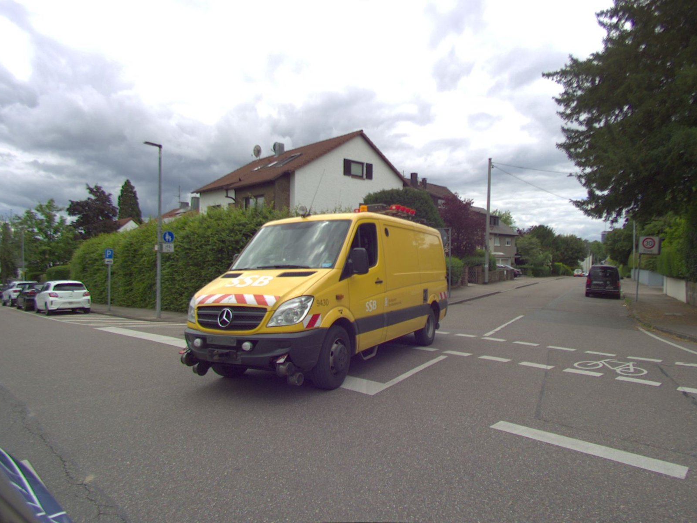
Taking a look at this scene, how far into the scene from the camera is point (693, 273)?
1764 centimetres

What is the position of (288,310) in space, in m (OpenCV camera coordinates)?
(-0.67, 0.54, 4.93)

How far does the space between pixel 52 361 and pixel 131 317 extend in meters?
10.4

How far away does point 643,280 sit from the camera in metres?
44.3

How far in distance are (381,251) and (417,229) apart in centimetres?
184

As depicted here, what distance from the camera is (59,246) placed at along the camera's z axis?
4980cm

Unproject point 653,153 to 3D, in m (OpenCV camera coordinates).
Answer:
(7.95, -2.74, 10.96)

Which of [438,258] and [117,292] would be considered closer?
[438,258]

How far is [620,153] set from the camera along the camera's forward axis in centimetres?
1172

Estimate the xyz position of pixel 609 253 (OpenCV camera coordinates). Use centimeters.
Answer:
(4614, -136, 7475)

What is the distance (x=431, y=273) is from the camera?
27.9 feet

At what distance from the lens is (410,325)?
290 inches

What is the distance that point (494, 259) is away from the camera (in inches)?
1329

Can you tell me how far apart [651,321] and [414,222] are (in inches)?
374

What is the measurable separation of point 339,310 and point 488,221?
1122 inches

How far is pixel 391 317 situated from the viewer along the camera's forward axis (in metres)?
6.66

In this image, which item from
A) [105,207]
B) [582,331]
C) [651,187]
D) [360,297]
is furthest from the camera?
[105,207]

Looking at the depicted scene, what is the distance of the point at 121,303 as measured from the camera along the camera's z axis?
23064 mm

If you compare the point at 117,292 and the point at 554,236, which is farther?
the point at 554,236

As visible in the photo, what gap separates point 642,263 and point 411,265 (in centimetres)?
4477

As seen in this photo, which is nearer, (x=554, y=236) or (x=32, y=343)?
(x=32, y=343)

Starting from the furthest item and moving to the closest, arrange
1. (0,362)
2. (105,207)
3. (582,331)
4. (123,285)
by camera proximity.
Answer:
(105,207) → (123,285) → (582,331) → (0,362)

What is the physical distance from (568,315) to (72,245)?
57.0 meters
